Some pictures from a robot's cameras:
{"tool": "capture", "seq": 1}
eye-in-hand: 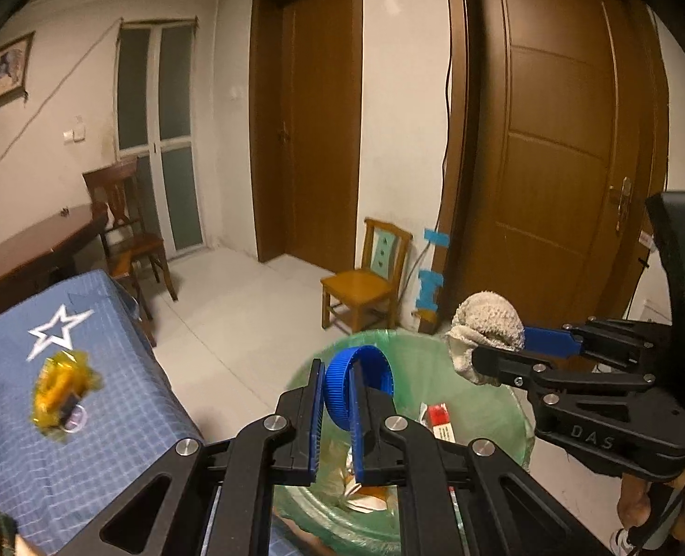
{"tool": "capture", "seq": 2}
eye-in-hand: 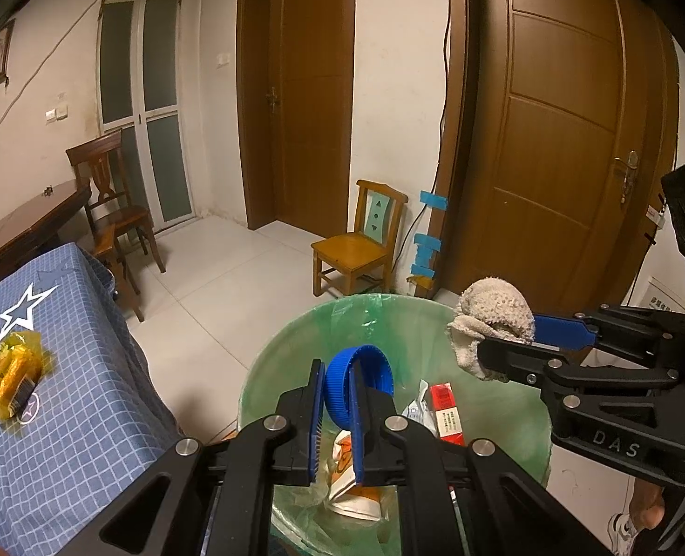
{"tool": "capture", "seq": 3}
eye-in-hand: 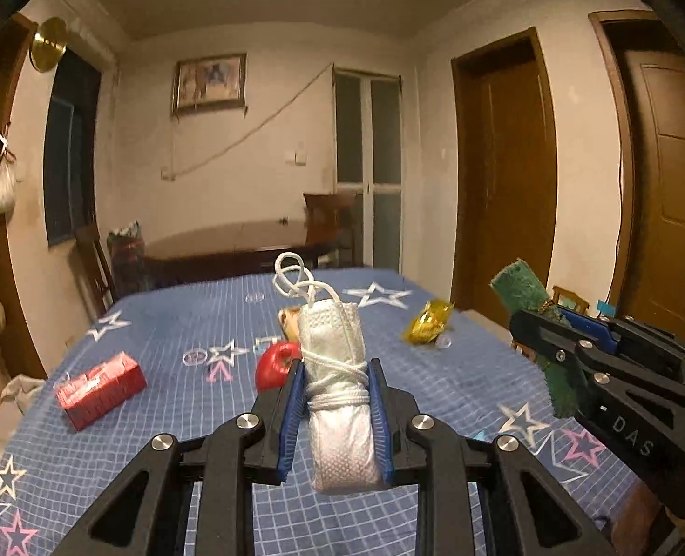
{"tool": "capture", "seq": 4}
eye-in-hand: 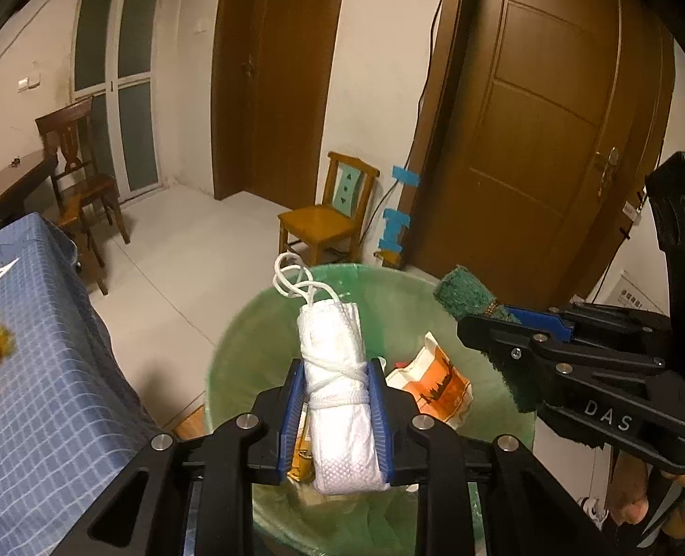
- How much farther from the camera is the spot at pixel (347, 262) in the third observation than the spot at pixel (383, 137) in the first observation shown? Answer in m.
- 1.13 meters
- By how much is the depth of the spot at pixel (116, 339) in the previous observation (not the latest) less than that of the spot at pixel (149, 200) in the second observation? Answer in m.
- 1.41 meters
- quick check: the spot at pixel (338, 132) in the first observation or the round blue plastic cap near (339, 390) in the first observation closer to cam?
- the round blue plastic cap near (339, 390) in the first observation
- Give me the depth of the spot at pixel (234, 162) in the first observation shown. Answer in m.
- 1.87 meters
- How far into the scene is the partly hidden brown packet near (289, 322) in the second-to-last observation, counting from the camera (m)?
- 0.43 meters
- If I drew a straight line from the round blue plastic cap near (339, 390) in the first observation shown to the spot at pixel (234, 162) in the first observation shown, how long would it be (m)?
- 2.13 meters
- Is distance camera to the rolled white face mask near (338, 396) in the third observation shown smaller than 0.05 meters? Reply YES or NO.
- NO
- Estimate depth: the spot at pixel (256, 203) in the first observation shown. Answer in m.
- 1.86 meters
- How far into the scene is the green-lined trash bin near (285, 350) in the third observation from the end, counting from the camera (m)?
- 0.23 meters
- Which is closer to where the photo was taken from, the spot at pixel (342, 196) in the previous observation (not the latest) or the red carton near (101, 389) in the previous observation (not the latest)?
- the red carton near (101, 389) in the previous observation (not the latest)
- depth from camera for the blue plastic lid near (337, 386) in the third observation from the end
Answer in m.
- 0.11 meters
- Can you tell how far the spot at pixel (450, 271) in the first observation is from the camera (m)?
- 1.26 meters
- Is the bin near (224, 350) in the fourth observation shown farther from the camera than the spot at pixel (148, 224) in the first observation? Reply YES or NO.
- NO
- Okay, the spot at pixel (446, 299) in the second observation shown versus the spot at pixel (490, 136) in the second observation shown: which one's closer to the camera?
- the spot at pixel (490, 136) in the second observation shown
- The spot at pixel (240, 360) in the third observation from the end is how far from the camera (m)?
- 1.03 meters
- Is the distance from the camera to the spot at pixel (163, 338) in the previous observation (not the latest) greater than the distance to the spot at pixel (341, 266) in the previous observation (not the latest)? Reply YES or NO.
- NO
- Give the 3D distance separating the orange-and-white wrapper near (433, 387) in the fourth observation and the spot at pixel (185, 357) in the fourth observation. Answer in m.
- 0.92 meters
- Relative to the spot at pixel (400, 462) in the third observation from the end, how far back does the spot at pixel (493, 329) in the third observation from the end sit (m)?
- 0.07 meters
